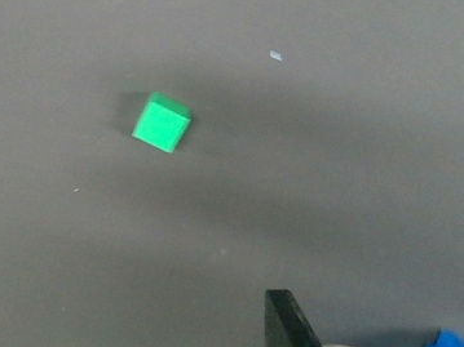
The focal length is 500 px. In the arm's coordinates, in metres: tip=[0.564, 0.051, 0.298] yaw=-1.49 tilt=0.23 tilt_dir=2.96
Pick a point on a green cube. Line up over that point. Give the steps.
Green cube: pixel (163, 121)
Spot straight below the gripper: (165, 110)
Offset right in the image ≈ -0.002 m
Offset up in the image ≈ -0.010 m
Image right, in the arm's axes = (cos(yaw), sin(yaw)) = (cos(-1.49), sin(-1.49)) = (0.081, -0.997)
Image up, in the arm's axes = (-sin(yaw), cos(yaw)) = (0.997, 0.081)
Move = offset right × image right + offset up × image up = -0.002 × (0.081, -0.997) + (-0.010) × (0.997, 0.081) = (-0.010, 0.001) m
Goal = tip + move = (0.564, 0.051) + (-0.010, 0.001) = (0.554, 0.052) m
Distance to move = √((-0.010)² + 0.001²) = 0.010 m
Already lined up (within 0.02 m)? 0.010 < 0.02, so yes
